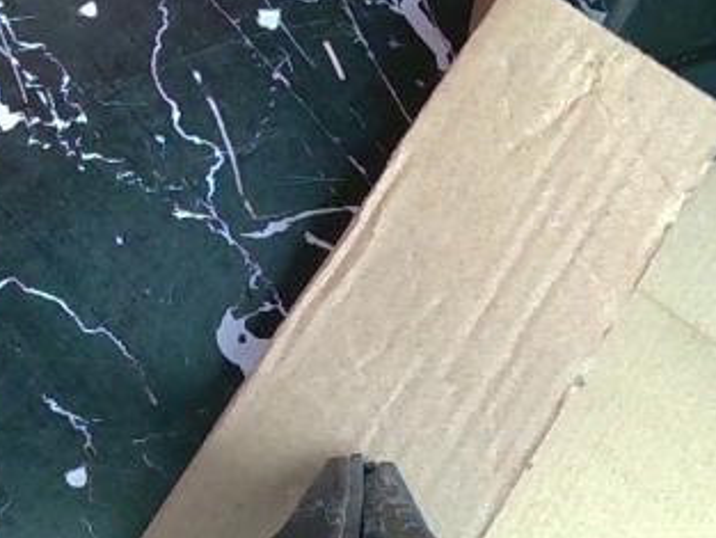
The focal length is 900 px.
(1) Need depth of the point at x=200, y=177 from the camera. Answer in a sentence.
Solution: Relative to the camera, the point at x=200, y=177 sits at a depth of 24.9 cm.
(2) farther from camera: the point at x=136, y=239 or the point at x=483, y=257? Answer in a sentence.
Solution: Of the two, the point at x=136, y=239 and the point at x=483, y=257, the farther is the point at x=136, y=239.
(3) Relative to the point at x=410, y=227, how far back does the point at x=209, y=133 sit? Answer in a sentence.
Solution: From the viewpoint, the point at x=209, y=133 is farther than the point at x=410, y=227 by approximately 9.0 cm.
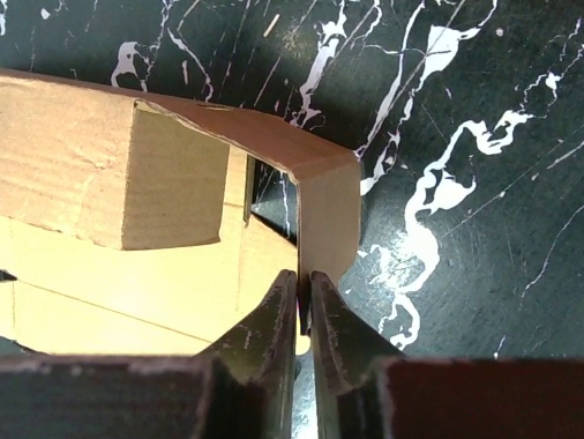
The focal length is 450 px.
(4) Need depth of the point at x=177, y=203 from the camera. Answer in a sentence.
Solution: Relative to the camera, the point at x=177, y=203 sits at a depth of 16.6 cm.
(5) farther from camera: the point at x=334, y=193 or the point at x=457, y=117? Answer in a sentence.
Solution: Of the two, the point at x=334, y=193 and the point at x=457, y=117, the farther is the point at x=457, y=117.
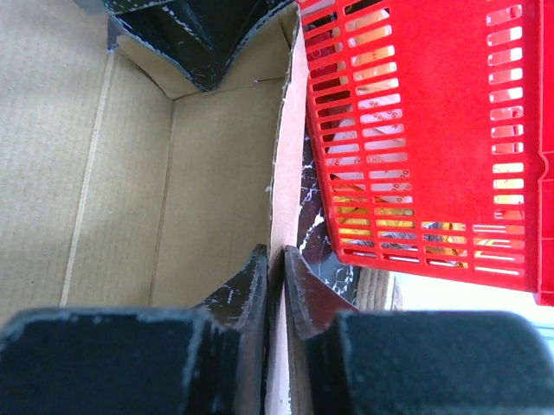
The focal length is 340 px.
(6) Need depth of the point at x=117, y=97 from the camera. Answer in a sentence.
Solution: Relative to the camera, the point at x=117, y=97 sits at a depth of 17.7 cm.
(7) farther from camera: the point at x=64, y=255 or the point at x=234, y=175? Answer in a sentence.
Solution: Of the two, the point at x=64, y=255 and the point at x=234, y=175, the farther is the point at x=234, y=175.
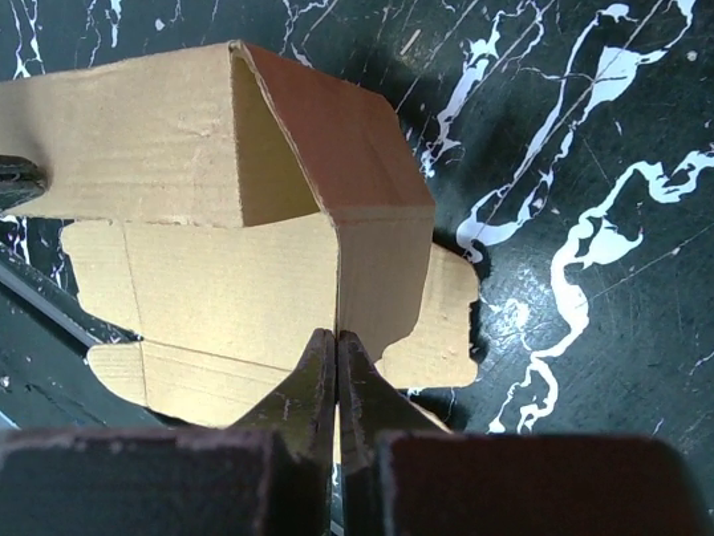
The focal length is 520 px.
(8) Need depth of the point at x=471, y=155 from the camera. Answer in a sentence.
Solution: Relative to the camera, the point at x=471, y=155 sits at a depth of 21.2 cm.
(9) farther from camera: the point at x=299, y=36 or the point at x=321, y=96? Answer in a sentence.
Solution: Of the two, the point at x=299, y=36 and the point at x=321, y=96, the farther is the point at x=299, y=36.
